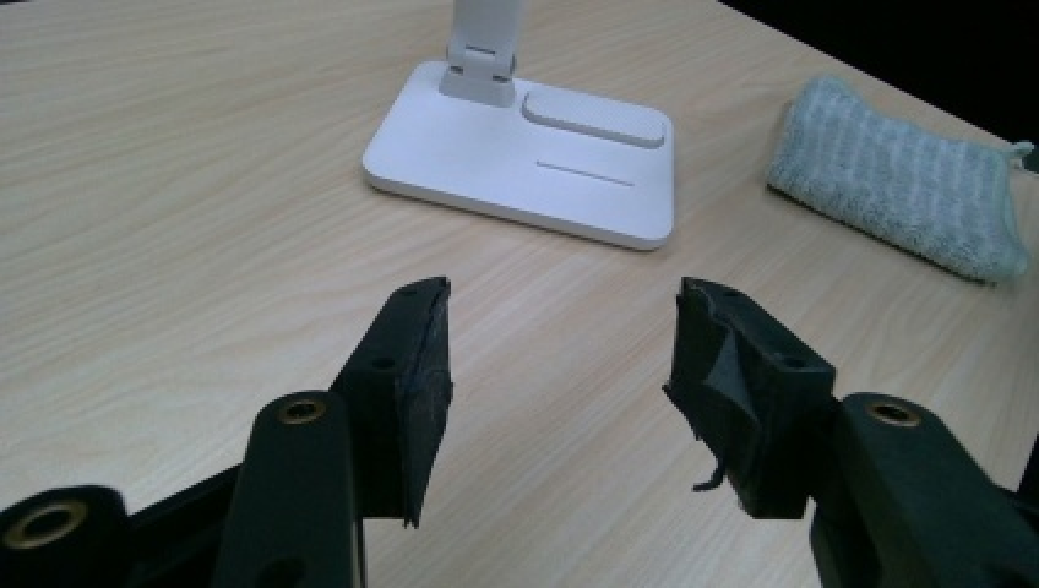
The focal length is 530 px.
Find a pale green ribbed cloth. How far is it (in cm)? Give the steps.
Pixel: (900, 184)
Opposite edges: (779, 138), (1012, 215)
Apparent size = √((1012 − 779)² + (215 − 138)²) = 245 px
True size ≈ 15.3 cm
Depth = focal length × true size ÷ apparent size = 530 × 15.3 ÷ 245 = 33.1 cm
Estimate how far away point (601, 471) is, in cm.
20.3
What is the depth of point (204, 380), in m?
0.203
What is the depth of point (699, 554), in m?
0.188
